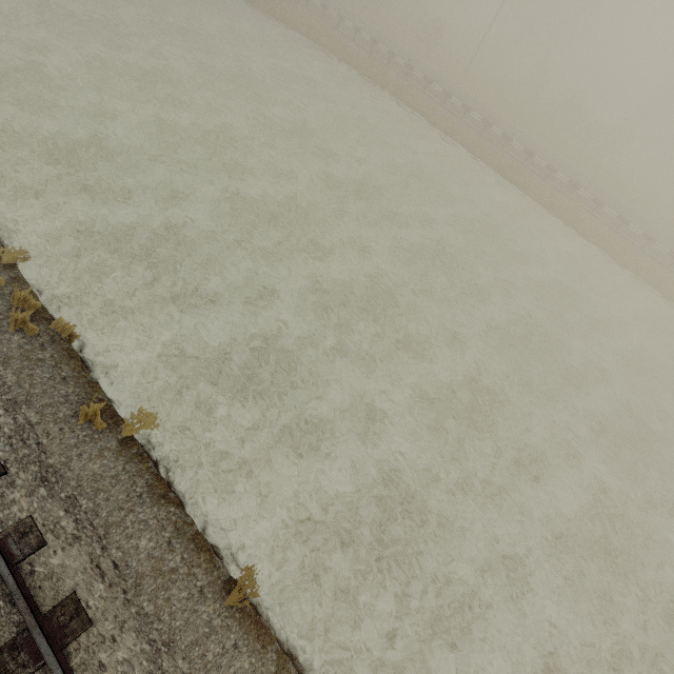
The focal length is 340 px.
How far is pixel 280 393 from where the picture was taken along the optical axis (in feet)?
31.2

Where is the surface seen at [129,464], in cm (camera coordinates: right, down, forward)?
(-406, 249, 657)

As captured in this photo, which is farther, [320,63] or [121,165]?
[320,63]

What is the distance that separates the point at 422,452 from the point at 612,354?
1222 cm

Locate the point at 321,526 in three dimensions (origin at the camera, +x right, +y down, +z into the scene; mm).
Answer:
(-361, 4463, 7957)

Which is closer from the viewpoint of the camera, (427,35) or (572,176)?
(572,176)

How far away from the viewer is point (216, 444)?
8195mm

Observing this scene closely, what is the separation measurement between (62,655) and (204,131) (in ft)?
58.5

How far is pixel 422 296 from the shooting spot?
13867 mm

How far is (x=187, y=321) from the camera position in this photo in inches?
386

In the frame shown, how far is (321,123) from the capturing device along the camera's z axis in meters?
19.7

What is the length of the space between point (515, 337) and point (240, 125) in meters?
16.4

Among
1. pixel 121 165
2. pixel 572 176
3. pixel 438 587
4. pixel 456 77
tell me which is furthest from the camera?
pixel 456 77

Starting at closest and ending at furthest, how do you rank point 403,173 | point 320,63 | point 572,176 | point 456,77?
point 403,173, point 320,63, point 572,176, point 456,77

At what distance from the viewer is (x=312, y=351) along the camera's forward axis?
35.0ft

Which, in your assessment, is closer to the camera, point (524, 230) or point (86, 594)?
point (86, 594)

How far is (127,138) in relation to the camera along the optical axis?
1351 centimetres

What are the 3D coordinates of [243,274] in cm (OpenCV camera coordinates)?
(-318, -214, 1151)

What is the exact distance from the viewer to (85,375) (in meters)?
7.41

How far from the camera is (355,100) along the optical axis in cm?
2323
